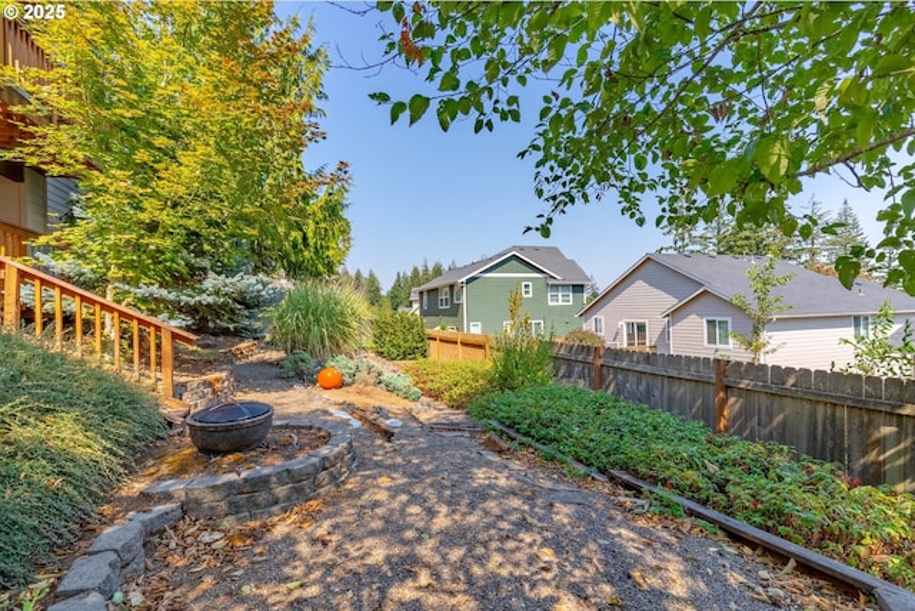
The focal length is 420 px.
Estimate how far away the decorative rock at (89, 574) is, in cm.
187.1
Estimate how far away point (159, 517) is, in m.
2.454
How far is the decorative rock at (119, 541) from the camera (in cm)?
213.0
